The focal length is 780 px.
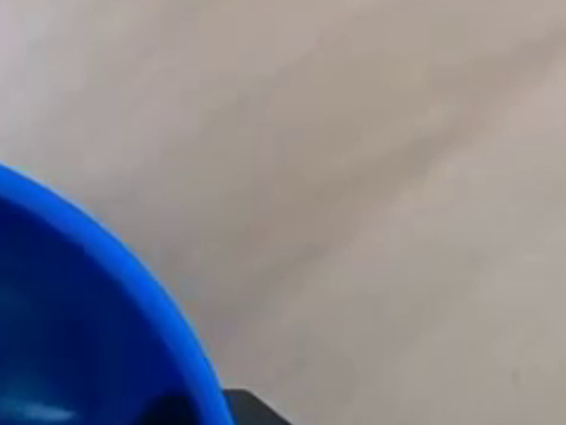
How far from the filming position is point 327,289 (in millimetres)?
174

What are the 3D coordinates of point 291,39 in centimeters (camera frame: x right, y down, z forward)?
(0.1, -3.6, 17.3)

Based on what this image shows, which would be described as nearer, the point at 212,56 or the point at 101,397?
the point at 101,397

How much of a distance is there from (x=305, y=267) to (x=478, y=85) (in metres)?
0.052

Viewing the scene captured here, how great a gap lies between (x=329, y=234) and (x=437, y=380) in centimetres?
4.0

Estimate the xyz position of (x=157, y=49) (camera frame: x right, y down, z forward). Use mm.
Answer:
(-28, -35, 171)

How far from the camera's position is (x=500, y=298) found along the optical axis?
0.581 ft

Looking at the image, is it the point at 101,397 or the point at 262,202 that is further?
the point at 262,202

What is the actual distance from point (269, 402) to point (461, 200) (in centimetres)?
6.0

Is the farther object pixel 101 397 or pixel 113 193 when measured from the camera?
pixel 113 193

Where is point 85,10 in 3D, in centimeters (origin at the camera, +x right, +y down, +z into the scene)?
(-4.3, -4.4, 16.9)

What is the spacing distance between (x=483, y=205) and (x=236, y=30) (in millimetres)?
64

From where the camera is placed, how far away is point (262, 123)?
0.173 metres

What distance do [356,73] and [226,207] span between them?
3.9 cm

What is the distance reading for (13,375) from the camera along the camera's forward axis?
143 mm

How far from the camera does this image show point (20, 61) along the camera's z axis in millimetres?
168

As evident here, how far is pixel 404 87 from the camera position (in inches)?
6.90

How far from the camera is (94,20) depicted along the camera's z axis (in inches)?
6.67

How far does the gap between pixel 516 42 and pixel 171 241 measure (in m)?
0.083

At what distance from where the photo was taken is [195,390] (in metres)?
0.079

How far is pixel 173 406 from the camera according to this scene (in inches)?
3.77
